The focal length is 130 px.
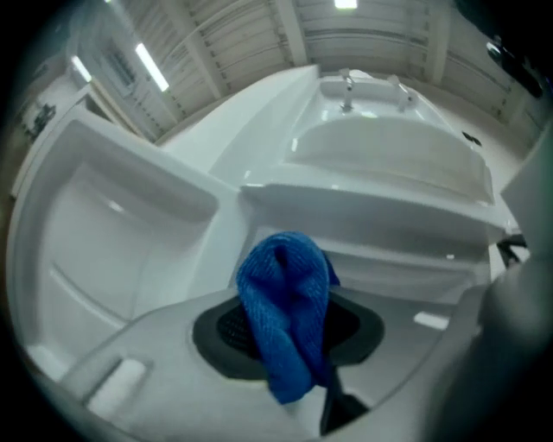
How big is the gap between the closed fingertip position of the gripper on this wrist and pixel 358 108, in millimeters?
330

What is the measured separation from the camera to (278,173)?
10.9 centimetres

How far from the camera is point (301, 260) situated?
0.217 ft

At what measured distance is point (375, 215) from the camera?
9.1cm

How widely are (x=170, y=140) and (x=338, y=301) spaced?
3698mm

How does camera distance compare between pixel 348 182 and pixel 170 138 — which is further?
pixel 170 138

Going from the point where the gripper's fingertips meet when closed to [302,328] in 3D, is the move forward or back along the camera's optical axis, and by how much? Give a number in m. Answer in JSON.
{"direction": "back", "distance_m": 0.051}

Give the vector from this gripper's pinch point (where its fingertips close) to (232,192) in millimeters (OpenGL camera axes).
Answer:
(-53, 78, -4)

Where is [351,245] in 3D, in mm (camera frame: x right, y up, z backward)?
(62, -23, -106)

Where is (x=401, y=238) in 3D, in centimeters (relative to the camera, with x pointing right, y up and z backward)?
(10.6, -1.7, -9.1)

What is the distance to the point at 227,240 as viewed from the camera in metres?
0.11

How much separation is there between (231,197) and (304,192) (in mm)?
65

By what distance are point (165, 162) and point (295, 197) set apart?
4.74 inches

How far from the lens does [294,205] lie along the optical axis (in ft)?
0.38

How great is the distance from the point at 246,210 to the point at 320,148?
0.08m

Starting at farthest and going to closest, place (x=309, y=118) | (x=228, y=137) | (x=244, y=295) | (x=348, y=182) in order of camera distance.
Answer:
(x=228, y=137), (x=309, y=118), (x=348, y=182), (x=244, y=295)

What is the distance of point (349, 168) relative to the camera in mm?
89

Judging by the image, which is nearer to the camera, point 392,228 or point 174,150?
point 392,228

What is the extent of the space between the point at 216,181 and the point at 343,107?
0.943ft

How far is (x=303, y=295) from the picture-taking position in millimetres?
64

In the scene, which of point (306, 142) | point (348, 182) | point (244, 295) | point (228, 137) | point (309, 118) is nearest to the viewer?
point (244, 295)

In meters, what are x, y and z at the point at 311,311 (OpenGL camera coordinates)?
(0.016, -0.049, -0.060)

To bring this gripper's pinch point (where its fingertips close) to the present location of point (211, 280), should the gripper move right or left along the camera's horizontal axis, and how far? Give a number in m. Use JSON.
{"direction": "left", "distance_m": 0.066}

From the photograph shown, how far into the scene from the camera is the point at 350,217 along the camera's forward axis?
103 mm

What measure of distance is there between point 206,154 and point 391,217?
1.330 feet

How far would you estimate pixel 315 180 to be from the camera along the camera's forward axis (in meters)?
0.09

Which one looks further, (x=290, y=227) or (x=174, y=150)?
(x=174, y=150)
